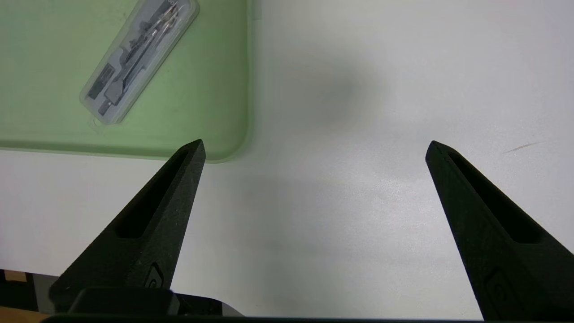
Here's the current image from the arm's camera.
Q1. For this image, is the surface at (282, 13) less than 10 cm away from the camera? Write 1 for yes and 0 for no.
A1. 0

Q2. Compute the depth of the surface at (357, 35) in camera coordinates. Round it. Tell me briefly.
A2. About 21 cm.

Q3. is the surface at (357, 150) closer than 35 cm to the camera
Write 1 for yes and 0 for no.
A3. 1

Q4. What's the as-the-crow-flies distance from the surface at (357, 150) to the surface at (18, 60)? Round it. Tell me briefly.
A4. Best guess: 31 cm.

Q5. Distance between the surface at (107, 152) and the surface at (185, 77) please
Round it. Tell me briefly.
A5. About 10 cm.

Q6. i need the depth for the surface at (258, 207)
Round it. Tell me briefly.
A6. About 25 cm from the camera.

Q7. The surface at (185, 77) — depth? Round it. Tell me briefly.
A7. Somewhere near 24 cm.

